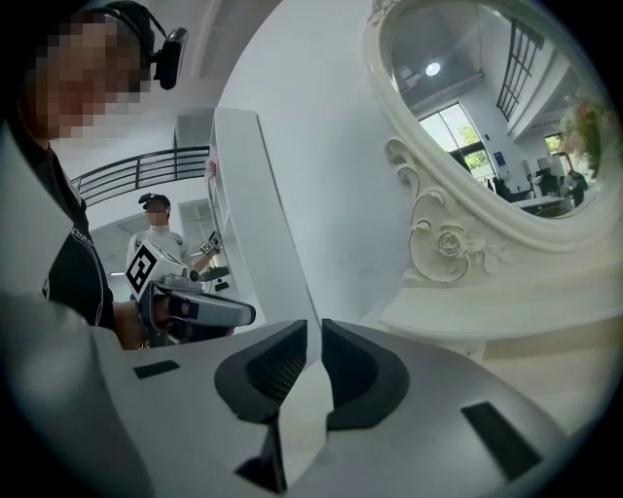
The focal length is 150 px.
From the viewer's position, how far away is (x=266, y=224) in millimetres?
646

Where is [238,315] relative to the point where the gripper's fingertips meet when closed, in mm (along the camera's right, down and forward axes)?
(-81, 28, 50)

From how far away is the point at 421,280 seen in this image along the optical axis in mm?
270

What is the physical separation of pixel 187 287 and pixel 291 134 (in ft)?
2.104

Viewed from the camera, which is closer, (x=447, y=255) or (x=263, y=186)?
(x=447, y=255)

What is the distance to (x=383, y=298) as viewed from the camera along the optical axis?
40.1 cm

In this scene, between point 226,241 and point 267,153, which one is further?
point 226,241

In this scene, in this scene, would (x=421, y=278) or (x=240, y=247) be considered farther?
(x=240, y=247)

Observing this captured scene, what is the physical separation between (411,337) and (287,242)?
604 millimetres

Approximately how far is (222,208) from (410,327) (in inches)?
38.62

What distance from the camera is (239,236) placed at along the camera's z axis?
22.34 inches

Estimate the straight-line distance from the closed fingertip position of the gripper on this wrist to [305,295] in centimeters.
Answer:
63.6

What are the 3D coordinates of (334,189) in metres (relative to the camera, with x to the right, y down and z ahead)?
(0.070, -0.189, 0.446)

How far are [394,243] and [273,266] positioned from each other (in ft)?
1.611

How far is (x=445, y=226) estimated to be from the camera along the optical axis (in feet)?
0.696

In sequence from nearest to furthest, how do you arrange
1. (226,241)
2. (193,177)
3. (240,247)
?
(240,247) < (226,241) < (193,177)

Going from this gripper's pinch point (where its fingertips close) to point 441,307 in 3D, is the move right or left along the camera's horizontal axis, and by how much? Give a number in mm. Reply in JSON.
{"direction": "right", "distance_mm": 230}

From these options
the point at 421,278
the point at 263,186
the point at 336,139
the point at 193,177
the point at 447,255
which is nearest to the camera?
the point at 447,255

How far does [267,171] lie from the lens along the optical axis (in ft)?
2.240

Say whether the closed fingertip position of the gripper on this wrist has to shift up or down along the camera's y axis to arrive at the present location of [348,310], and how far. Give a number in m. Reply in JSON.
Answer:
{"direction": "down", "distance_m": 0.188}

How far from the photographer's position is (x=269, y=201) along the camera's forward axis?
66.8cm

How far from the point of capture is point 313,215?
555mm

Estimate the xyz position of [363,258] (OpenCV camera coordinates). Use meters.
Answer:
(0.155, 0.030, 0.429)

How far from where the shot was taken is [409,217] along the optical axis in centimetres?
29.8

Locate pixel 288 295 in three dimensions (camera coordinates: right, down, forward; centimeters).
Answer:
(-11.0, 21.9, 66.1)

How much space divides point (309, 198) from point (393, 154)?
35.0cm

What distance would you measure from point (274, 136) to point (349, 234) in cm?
62.4
